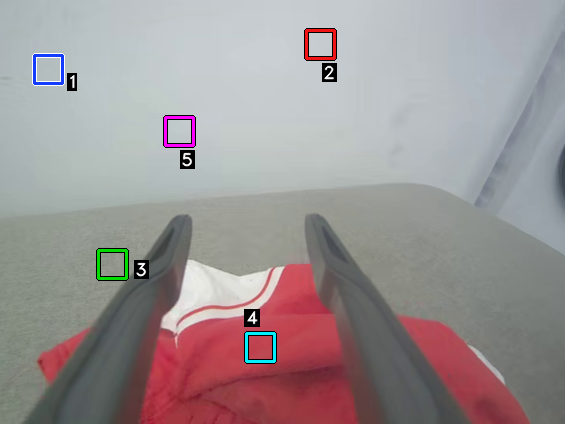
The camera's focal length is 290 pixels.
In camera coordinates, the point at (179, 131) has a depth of 53.7 cm.
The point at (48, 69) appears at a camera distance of 40.7 cm.
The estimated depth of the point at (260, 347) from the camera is 18.5 cm.
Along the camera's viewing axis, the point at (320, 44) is 57.5 cm out.
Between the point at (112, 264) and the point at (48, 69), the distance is 35.9 cm.
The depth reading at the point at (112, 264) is 29.1 cm.
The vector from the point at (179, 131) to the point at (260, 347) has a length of 46.7 cm.
